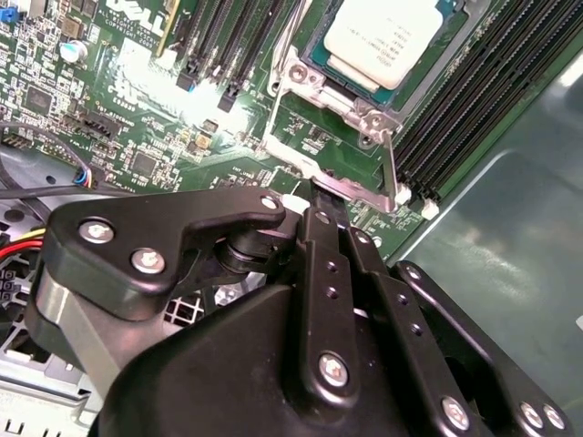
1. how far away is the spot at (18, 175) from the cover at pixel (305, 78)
17.9 cm.
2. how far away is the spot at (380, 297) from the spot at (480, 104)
14.2 cm.
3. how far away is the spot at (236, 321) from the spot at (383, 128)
14.7 cm.
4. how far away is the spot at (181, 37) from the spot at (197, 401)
15.4 cm.
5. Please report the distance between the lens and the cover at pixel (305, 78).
17.5 cm.
